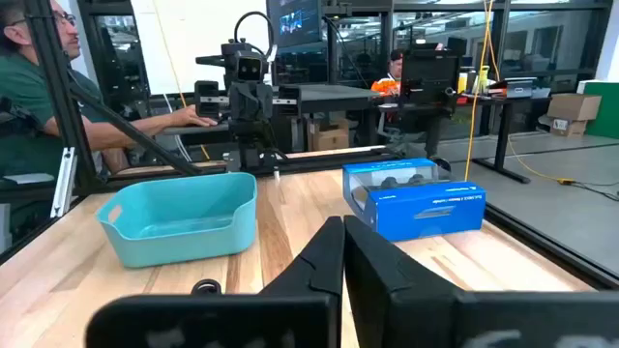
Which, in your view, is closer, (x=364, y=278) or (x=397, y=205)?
(x=364, y=278)

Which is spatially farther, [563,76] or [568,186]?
[563,76]

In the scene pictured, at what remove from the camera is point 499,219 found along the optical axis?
475 mm

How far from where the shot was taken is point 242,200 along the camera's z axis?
1.699 feet

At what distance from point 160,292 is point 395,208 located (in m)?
0.315

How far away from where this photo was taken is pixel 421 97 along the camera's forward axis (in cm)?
228.6

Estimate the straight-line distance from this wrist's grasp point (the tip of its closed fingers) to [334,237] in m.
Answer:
0.025

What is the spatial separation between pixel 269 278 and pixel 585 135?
5.037 meters

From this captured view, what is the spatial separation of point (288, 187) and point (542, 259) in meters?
0.446

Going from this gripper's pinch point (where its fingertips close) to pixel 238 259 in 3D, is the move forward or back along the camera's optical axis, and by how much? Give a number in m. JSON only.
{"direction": "forward", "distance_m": 0.311}

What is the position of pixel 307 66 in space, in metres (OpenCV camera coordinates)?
(-0.087, -1.163, 3.391)

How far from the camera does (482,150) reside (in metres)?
3.565

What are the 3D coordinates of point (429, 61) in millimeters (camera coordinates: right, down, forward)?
(821, -798, 2217)

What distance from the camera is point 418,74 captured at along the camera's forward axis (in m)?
2.222

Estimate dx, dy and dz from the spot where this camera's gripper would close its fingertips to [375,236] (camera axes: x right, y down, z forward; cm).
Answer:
(0.6, -0.1, -2.4)

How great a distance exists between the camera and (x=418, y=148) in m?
3.602

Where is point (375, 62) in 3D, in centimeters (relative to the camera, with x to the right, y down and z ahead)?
(70.8, -129.1, 362.8)

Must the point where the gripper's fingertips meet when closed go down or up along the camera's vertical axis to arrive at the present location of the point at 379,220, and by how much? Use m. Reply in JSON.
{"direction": "down", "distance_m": 0.048}

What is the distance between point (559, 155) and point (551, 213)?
1635mm

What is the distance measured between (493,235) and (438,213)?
0.091 meters

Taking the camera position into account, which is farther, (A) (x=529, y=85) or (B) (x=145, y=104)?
(B) (x=145, y=104)

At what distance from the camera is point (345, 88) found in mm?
1398

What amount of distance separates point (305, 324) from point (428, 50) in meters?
2.462

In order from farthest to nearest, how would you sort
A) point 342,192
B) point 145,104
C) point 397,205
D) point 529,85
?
point 145,104 > point 529,85 > point 342,192 > point 397,205

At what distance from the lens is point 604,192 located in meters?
2.409

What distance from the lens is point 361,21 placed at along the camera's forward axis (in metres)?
3.488

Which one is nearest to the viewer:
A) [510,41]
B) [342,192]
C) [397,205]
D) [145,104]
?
[397,205]
